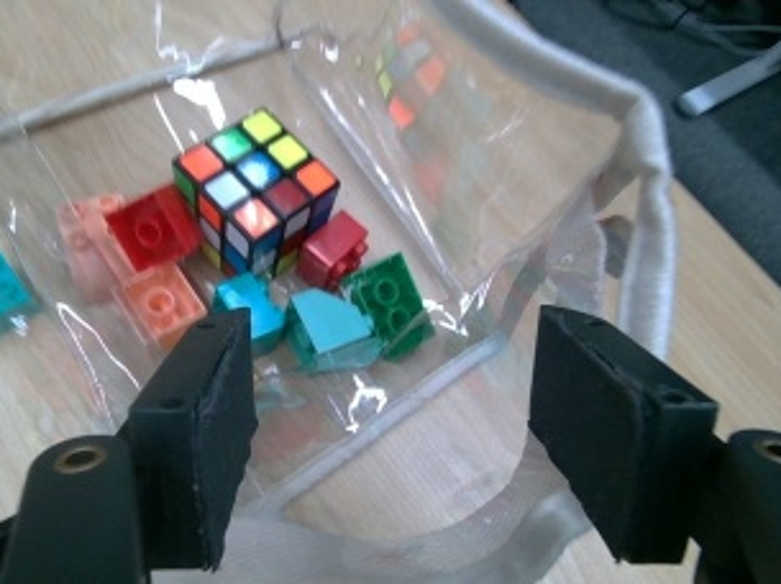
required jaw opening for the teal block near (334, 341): 1.5 inches.
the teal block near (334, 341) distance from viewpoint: 10.2 inches.
